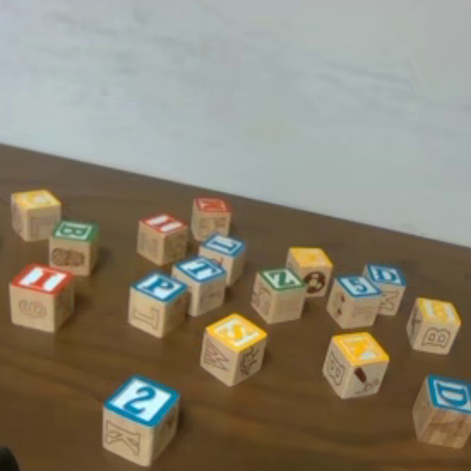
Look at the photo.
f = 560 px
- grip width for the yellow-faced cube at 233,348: 4.4 centimetres.
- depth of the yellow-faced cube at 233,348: 34.3 centimetres.
